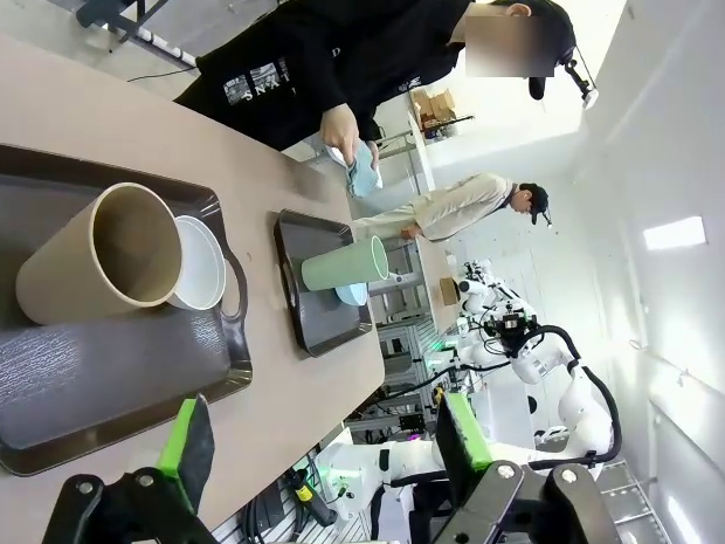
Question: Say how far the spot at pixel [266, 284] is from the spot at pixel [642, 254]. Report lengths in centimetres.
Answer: 357.3

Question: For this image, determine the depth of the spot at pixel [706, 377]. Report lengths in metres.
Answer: 2.169

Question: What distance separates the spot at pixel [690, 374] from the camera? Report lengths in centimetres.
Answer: 241.8

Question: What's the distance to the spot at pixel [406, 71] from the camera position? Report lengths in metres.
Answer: 0.867

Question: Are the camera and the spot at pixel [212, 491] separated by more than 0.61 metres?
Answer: no

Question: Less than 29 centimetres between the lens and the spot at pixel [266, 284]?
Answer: no

